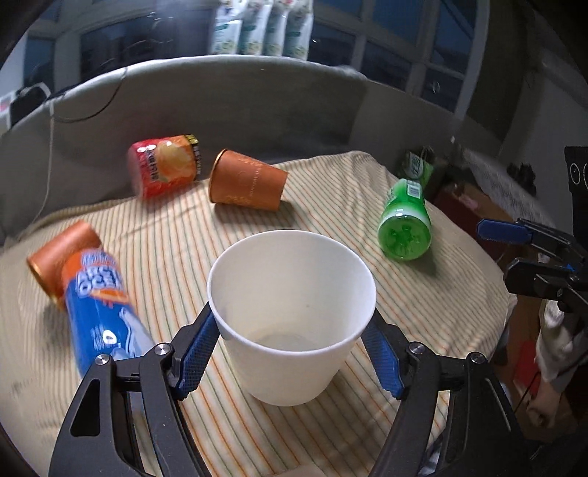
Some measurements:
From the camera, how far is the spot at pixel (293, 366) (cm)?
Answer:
about 7.7 cm
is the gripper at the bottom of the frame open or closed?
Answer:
The gripper is open, with its fingers spread apart.
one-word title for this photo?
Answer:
Tabletop
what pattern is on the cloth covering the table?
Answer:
thin stripes
